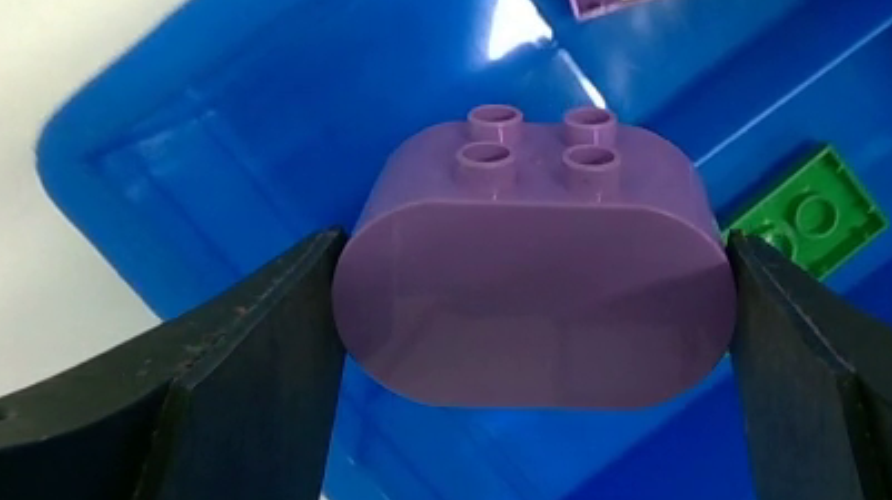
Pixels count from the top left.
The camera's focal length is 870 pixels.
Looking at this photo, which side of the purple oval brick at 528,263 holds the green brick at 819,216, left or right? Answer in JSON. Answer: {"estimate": "right"}
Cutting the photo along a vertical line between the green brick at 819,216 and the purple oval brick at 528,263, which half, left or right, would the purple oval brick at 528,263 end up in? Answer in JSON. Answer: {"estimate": "left"}
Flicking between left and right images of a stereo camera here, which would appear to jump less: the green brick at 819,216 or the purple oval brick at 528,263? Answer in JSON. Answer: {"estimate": "the green brick"}
